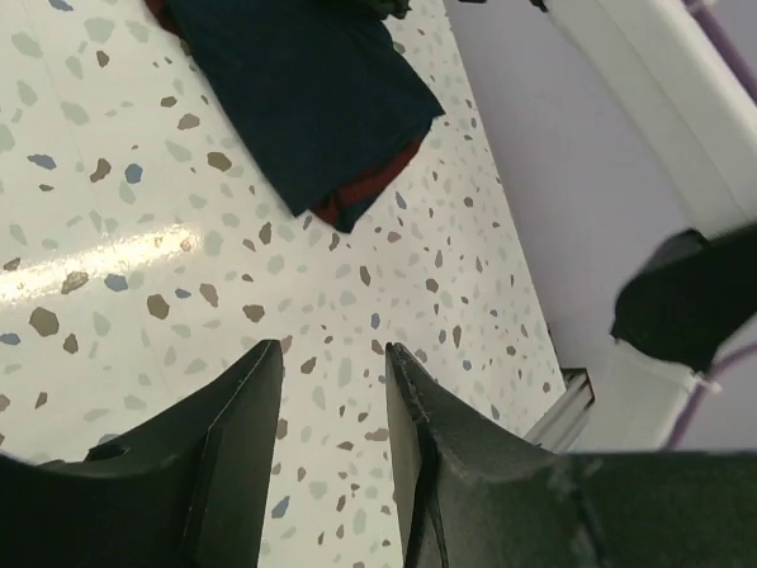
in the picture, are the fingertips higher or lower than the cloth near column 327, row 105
Lower.
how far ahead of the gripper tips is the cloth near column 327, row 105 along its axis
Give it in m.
0.356 meters.
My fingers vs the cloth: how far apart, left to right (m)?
0.020 meters left.
